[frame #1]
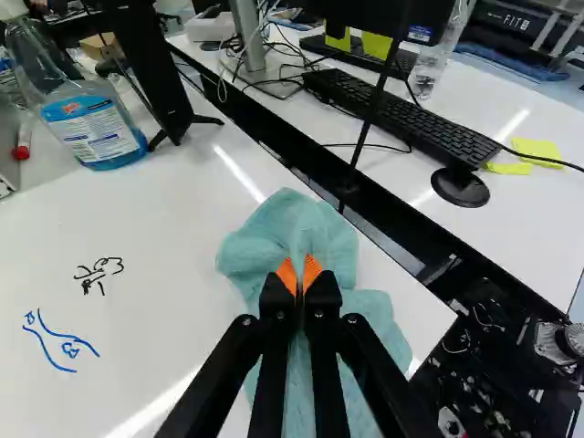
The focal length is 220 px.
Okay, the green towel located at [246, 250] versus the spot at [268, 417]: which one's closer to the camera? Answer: spot at [268, 417]
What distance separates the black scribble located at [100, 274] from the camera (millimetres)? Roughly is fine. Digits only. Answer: 273
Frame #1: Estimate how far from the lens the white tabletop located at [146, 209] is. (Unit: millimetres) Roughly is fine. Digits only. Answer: 333
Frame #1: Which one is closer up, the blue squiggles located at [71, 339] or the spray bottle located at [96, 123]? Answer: blue squiggles
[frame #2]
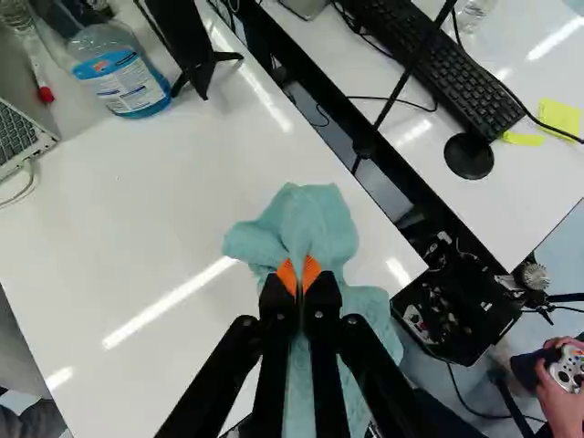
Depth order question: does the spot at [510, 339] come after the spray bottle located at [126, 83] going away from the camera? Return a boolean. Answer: True
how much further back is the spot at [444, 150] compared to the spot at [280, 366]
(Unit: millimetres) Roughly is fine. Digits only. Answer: 287
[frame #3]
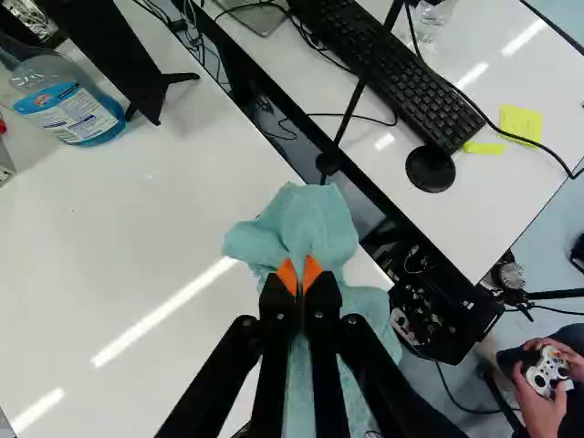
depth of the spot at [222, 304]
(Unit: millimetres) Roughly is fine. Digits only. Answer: 339
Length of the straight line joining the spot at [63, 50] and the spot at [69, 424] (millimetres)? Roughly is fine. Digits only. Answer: 658
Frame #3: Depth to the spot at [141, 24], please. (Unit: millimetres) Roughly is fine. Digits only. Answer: 432
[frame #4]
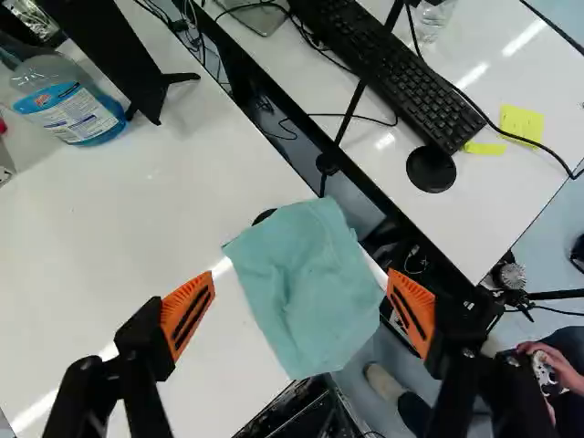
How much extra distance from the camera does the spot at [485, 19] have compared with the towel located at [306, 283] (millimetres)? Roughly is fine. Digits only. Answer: 140
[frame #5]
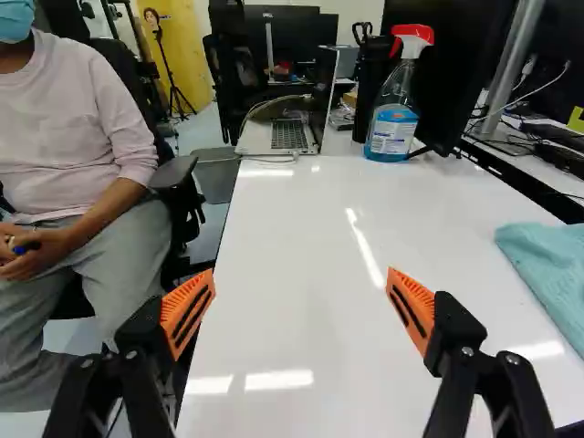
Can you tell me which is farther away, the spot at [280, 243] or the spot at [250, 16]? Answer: spot at [250, 16]
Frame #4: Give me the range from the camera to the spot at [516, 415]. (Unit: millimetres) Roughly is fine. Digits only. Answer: 79
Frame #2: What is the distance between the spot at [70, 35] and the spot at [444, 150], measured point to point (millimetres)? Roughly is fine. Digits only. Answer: 573
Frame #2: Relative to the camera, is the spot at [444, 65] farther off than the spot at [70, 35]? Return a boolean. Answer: True
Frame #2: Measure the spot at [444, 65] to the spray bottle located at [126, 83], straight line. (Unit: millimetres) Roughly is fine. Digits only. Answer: 536
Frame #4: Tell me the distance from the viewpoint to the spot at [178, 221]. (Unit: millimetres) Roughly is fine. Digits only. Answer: 362
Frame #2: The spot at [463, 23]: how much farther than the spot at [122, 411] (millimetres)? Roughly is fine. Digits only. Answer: 103
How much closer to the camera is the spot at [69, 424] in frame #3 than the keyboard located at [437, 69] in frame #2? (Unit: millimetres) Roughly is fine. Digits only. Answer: 92
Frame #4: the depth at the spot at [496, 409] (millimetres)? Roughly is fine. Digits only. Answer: 96
